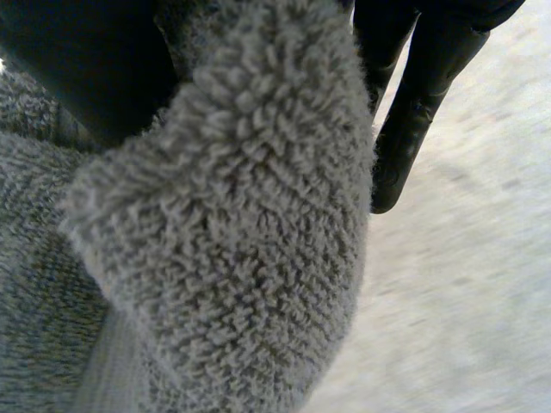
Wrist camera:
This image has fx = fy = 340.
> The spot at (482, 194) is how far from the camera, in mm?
Approximately 463mm.
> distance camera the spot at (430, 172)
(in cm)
49.3cm from the camera.
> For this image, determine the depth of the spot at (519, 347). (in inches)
It's roughly 15.3in from the lens.
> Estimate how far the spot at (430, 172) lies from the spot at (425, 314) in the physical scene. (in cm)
They're about 20.1cm apart.
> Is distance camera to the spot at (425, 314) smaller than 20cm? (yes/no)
no
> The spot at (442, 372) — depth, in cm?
39.7cm from the camera.
